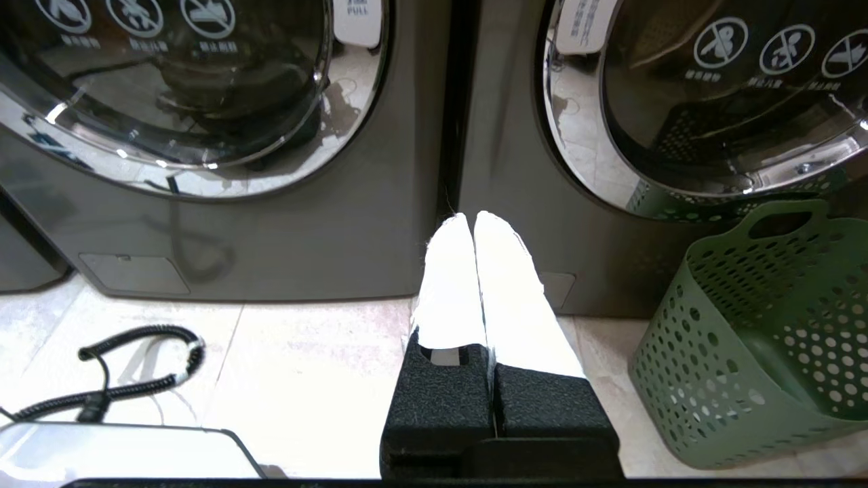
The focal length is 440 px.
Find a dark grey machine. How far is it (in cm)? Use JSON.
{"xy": [221, 124], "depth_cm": 57.7}
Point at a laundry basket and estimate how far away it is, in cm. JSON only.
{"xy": [748, 363], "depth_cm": 51.5}
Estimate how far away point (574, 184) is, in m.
0.624
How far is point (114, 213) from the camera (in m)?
0.680
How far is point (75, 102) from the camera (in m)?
0.550
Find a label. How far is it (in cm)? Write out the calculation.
Location: (357, 21)
Edge pixels: (334, 24), (381, 24)
Span in the image = 381 - 334 = 47 px
Physical span ≈ 5.1 cm
Distance = focal length * physical span / span in the image = 440 * 5.1 / 47 = 47.7 cm
